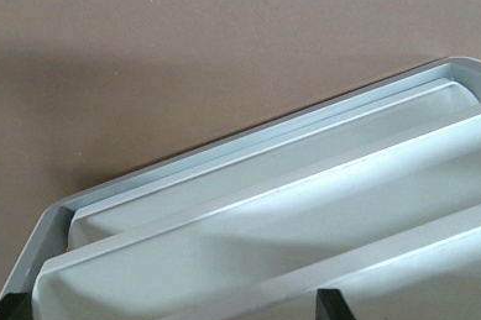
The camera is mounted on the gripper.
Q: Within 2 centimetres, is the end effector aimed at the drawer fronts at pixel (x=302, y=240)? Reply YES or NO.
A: NO
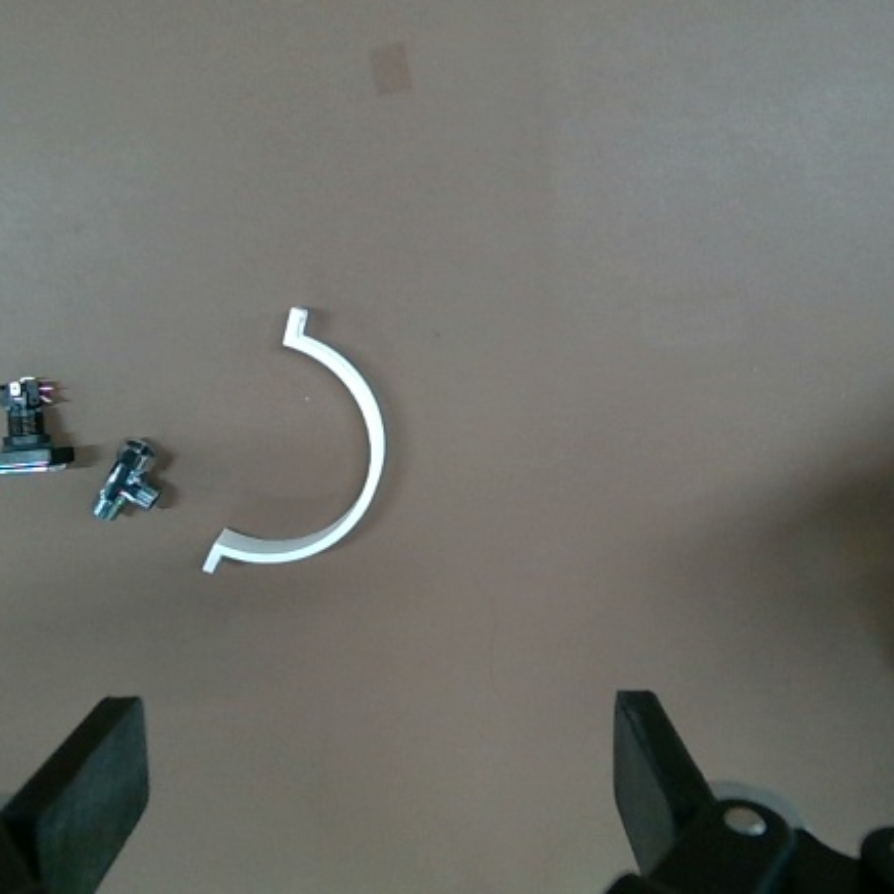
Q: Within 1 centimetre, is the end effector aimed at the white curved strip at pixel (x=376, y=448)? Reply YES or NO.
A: NO
